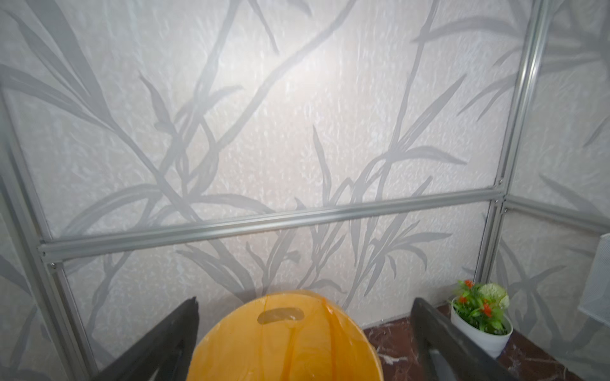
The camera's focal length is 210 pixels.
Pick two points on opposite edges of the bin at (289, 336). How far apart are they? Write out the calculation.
Real size ≈ 24.6 cm
Opposite edges: (205, 335), (364, 335)
Apparent size = 364 - 205 = 159 px
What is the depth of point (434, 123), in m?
0.605
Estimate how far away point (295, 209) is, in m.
0.555
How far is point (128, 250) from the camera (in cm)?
46.5
